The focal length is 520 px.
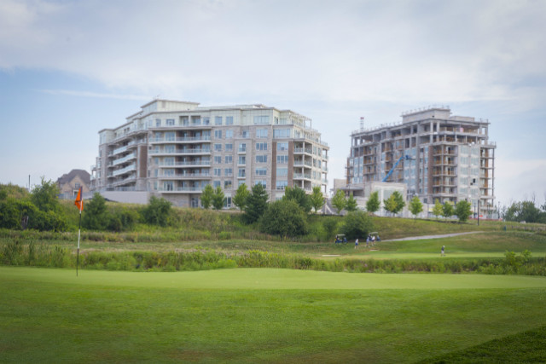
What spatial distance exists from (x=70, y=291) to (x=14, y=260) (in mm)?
12322

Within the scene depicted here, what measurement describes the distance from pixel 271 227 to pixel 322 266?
35159 mm

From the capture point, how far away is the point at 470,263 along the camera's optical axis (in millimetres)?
31859

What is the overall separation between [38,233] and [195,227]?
22351 mm

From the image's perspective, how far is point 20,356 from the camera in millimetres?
7027

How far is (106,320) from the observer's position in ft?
30.9

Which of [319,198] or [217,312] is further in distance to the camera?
[319,198]

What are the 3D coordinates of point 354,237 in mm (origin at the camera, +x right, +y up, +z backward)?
(9748, -6635, -61688)

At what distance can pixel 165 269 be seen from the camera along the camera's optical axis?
80.6 ft

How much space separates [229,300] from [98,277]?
7.07m

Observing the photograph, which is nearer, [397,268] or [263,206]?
[397,268]

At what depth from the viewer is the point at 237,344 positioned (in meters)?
8.09

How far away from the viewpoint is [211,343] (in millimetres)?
8141

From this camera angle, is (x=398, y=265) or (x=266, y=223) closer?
(x=398, y=265)

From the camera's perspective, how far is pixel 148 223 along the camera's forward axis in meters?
63.7

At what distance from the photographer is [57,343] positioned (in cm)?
777

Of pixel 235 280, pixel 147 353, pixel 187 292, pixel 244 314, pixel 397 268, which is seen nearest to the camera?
pixel 147 353

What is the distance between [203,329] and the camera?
8.96 m

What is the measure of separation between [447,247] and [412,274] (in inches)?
1262

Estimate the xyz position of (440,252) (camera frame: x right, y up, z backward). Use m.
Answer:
(15.33, -6.48, -47.16)

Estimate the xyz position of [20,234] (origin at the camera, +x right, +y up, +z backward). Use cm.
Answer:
(-2174, -447, -4431)

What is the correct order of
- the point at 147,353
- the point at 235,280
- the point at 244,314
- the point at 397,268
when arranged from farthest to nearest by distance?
the point at 397,268 > the point at 235,280 > the point at 244,314 > the point at 147,353

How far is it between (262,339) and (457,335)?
328cm
